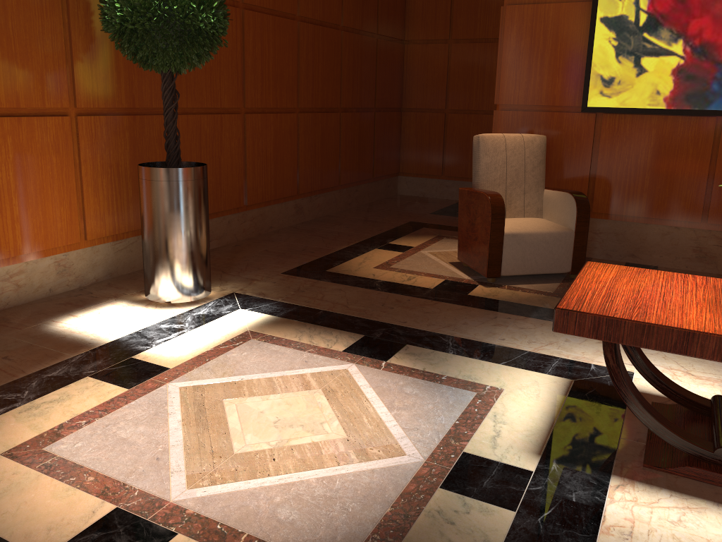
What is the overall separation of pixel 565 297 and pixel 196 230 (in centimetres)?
223

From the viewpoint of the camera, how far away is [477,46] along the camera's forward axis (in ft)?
23.6

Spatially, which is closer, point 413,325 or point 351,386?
point 351,386

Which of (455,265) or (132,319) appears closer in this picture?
(132,319)

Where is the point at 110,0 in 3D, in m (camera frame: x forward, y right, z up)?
(3.25, -1.30, 1.28)

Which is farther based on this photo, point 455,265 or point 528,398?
point 455,265

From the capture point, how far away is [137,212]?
418 cm

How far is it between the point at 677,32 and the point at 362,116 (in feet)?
11.0

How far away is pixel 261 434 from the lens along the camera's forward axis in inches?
88.6

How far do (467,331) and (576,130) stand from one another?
2.29 meters

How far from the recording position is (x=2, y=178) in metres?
3.32

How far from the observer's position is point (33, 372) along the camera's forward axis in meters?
2.69

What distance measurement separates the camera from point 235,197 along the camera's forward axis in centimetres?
509

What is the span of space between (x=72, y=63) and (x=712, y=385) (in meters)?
3.72

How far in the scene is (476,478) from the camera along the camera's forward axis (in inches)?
79.6

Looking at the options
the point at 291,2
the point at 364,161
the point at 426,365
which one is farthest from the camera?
the point at 364,161

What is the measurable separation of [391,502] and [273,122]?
13.4ft

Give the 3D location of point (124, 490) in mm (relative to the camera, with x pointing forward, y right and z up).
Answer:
(1911, -724, -748)

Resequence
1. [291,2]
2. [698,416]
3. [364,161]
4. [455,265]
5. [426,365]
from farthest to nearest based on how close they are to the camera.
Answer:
[364,161] → [291,2] → [455,265] → [426,365] → [698,416]

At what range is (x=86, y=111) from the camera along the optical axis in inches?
148

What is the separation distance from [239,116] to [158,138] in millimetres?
893

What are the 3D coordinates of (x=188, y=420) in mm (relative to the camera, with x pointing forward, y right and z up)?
(2335, -644, -651)

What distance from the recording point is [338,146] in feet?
21.3
